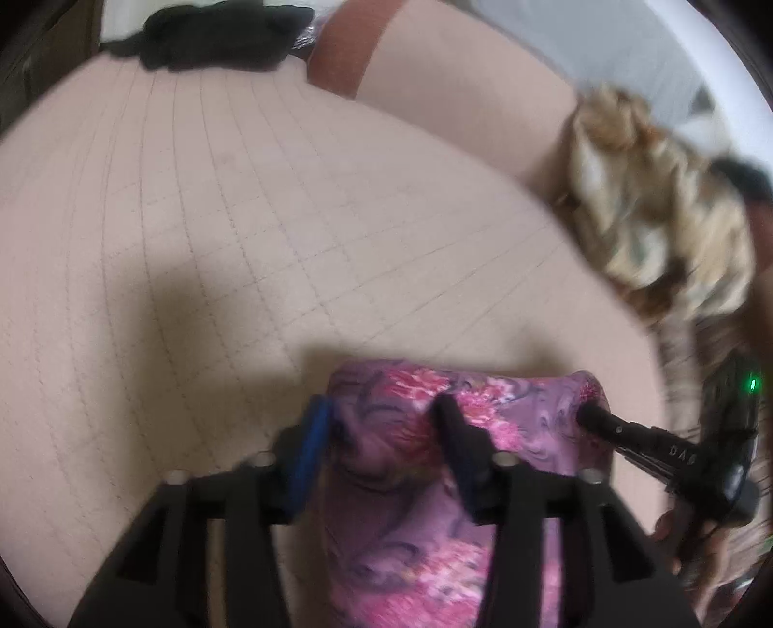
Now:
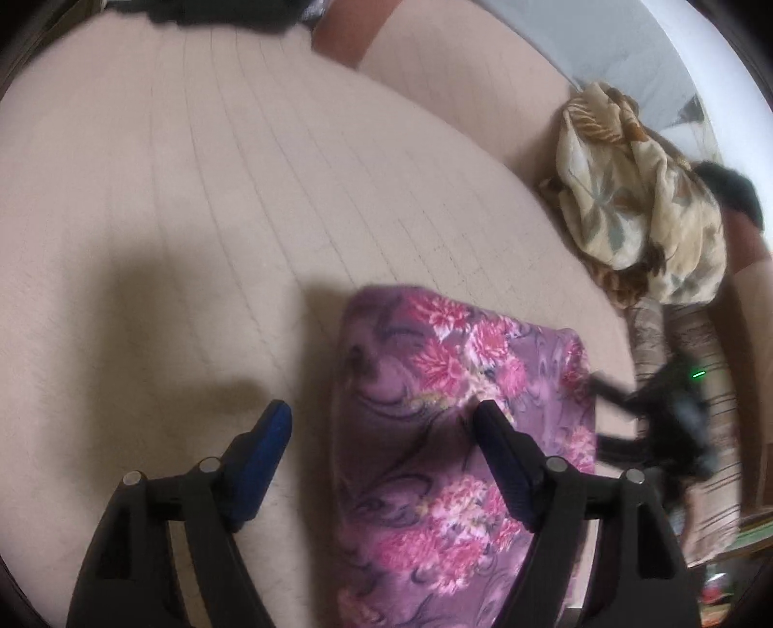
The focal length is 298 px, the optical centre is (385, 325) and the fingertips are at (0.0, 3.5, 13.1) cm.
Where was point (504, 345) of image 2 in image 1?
[490, 412]
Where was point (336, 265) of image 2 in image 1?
[325, 329]
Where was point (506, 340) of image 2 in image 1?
[492, 407]
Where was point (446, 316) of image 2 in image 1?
[426, 390]
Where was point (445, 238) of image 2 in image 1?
[448, 282]
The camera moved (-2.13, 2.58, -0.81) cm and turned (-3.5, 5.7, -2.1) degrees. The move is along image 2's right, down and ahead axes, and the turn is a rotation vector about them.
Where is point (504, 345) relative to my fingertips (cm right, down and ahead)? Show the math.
In image 1: (490, 412)
Lens distortion: too large to triangulate
Estimated depth ≈ 13.6 cm
Right of the camera ≈ 5.8 cm
Down from the camera ≈ 1.0 cm
Offset = (right, down, depth) − fingertips = (5.8, 1.0, 13.6) − (0.0, 3.5, 13.1) = (5.8, -2.5, 0.5) cm
If I closed now, would that point be between the fingertips? no
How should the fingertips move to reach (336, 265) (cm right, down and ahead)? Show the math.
In image 1: (325, 329)
Lens distortion: small
With the camera's turn undone = (325, 329) rotated by (3.5, -5.7, 2.1) degrees = (294, 308)
Disparity in y = 308 − 265 = 43 px
Pixels from centre = 308 − 325 = -17 px
Depth = (focal length × move down − pixels from centre × move ahead) / disparity = (298 × 2.58 − (-17) × (-0.81)) / 43 = (768.84 − 13.77) / 43 = 755.07 / 43 = 17.6 cm
Right of the camera = (x − centre x) × depth / focal length = (336 − 385) × 17.6 / 298 = -2.9 cm
Down from the camera = (y − centre y) × depth / focal length = (265 − 325) × 17.6 / 298 = -3.5 cm
Offset = (right, down, depth) − fingertips = (-2.9, -3.5, 17.6) − (0.0, 3.5, 13.1) = (-2.9, -7.0, 4.5) cm
If I closed now, would that point be between the fingertips? no
